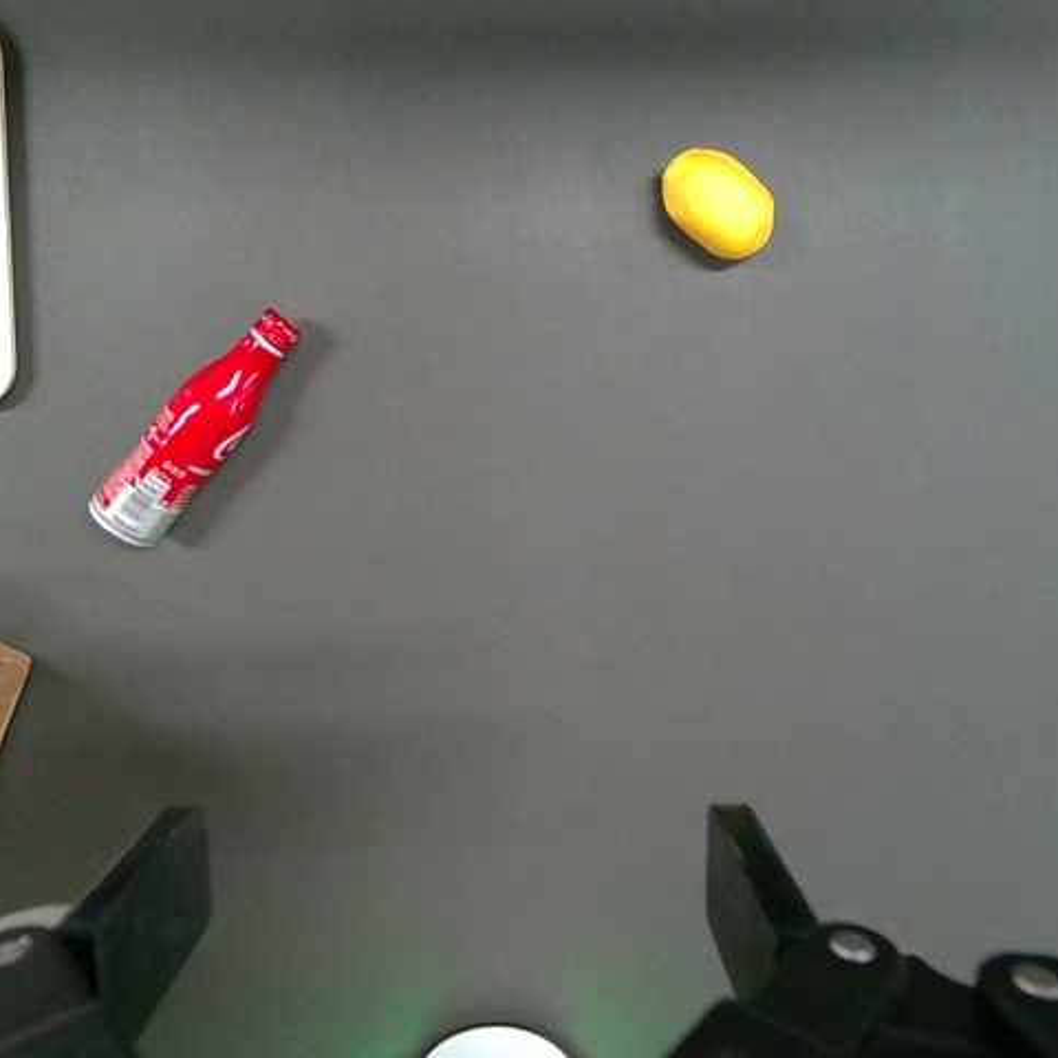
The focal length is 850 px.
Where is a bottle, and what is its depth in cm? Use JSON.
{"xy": [206, 419], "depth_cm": 55.8}
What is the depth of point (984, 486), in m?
0.609
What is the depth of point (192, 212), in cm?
59.0
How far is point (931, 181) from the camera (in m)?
0.576
